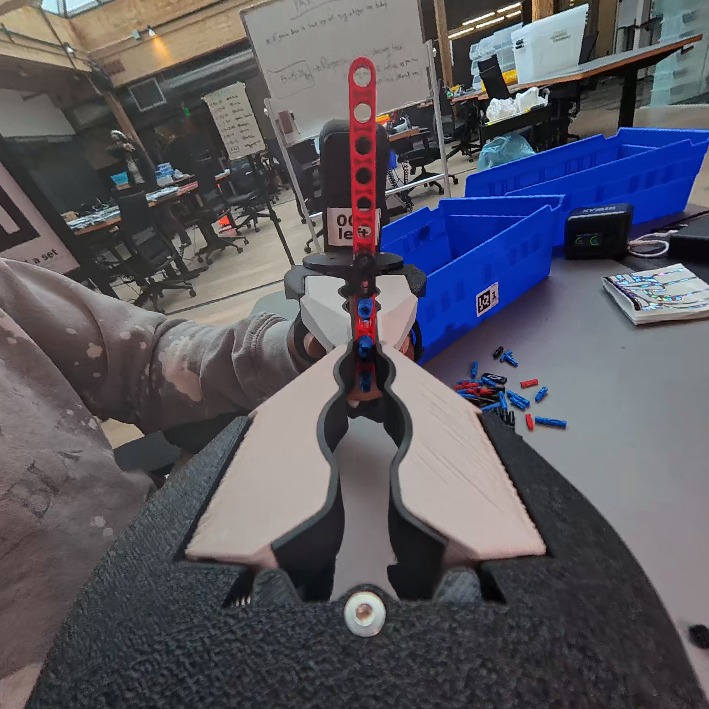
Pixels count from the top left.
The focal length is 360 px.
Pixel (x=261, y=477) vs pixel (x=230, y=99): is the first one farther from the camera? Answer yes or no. no
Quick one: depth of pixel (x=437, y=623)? about 4.7 cm
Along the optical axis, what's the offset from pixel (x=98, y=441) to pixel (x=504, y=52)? about 392.9 cm
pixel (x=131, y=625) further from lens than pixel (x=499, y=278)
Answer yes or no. no
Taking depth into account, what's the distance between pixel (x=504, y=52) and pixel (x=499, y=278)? about 527.6 cm
